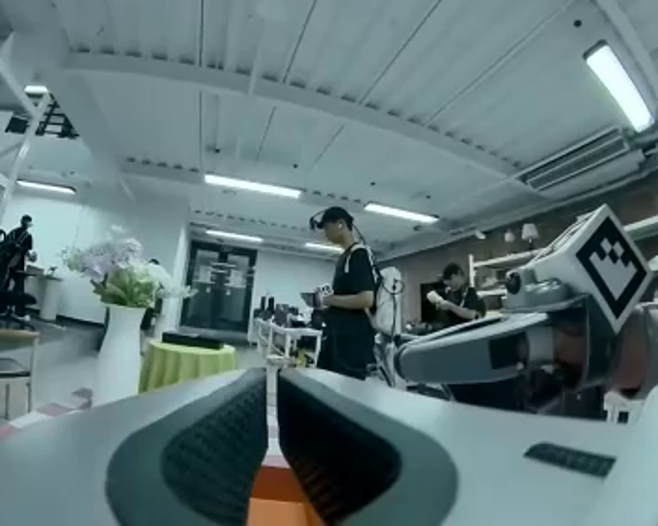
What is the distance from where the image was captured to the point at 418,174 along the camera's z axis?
3687 mm

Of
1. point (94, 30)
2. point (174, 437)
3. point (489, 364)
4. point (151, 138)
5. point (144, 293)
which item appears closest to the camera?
point (174, 437)

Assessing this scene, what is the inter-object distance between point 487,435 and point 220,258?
4503 millimetres

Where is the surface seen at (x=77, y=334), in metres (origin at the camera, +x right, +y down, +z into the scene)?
(-3.331, 1.090, 2.865)

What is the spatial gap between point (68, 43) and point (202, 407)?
9.866ft

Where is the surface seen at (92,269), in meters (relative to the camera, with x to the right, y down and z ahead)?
(-0.421, 0.022, 0.399)

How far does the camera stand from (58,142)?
2688 millimetres

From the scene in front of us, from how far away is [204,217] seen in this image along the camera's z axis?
13.340 feet

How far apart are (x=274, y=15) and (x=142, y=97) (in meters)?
1.814

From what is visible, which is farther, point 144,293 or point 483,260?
point 483,260

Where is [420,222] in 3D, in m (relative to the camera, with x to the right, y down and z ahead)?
(1.502, -0.634, 4.614)

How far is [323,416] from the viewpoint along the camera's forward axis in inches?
3.32

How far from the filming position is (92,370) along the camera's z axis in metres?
2.557

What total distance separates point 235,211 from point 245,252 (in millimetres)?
687

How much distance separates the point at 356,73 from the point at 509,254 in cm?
336.6

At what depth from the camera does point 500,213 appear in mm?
4514

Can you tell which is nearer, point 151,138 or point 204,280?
point 151,138

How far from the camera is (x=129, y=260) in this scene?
449 mm

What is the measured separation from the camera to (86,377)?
7.518 feet

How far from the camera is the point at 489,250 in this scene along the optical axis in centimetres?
429.6

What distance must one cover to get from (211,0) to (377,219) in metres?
3.710

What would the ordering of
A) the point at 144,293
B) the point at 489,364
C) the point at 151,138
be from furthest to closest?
1. the point at 151,138
2. the point at 144,293
3. the point at 489,364

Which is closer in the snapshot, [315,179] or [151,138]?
[151,138]
